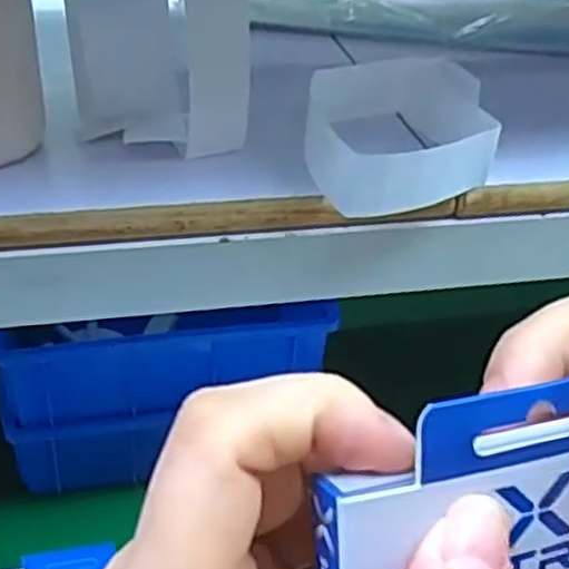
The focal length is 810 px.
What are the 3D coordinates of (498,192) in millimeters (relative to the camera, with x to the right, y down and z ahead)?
(97, -42, 379)

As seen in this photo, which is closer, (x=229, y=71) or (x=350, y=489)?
(x=350, y=489)

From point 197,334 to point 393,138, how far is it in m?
0.152

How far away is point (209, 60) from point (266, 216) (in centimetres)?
7.3

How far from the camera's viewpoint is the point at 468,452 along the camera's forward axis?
5.69 inches

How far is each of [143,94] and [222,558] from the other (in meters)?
0.288

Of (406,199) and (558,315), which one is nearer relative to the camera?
(558,315)

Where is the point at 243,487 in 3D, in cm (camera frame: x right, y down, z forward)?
(-0.7, 3.5, 13.6)

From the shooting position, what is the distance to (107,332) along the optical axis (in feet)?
1.700

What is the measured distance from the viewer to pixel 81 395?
0.455 metres

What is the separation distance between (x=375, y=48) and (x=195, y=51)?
0.194 meters

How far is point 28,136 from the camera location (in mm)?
357

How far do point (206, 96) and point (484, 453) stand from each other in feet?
0.848

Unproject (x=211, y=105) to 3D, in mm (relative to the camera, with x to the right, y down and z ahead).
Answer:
(-33, -80, 368)

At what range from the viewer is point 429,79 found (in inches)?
16.41

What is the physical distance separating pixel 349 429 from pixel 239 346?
329 mm

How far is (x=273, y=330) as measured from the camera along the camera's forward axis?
46.9 cm

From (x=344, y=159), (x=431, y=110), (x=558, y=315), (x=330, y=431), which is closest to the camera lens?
(x=330, y=431)

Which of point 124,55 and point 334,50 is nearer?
point 124,55

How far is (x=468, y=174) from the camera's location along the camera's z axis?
1.201ft

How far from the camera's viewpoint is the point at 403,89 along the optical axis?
0.418 metres

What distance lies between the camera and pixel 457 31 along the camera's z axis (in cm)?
52.5

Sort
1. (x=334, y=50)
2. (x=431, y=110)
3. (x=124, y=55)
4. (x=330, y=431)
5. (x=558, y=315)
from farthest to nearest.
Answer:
1. (x=334, y=50)
2. (x=431, y=110)
3. (x=124, y=55)
4. (x=558, y=315)
5. (x=330, y=431)
